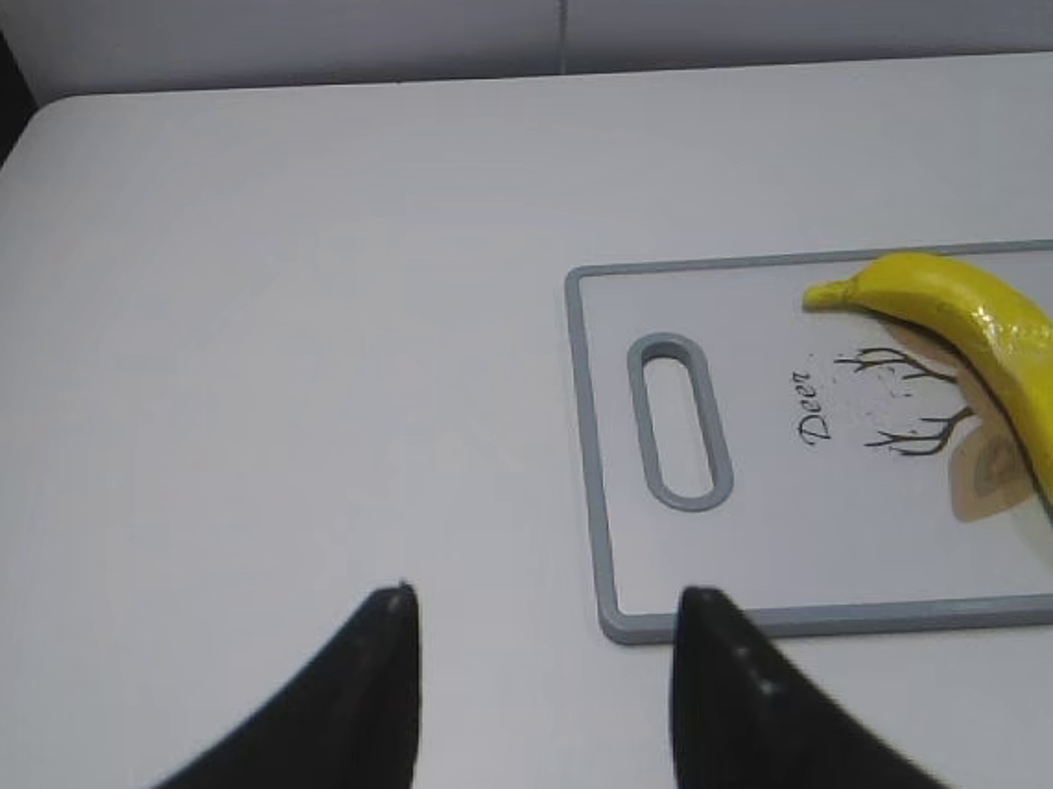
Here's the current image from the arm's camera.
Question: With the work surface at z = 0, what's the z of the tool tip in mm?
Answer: 232 mm

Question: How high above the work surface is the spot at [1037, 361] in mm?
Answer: 34 mm

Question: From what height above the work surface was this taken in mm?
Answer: 344 mm

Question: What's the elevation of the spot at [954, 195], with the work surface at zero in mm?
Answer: 0 mm

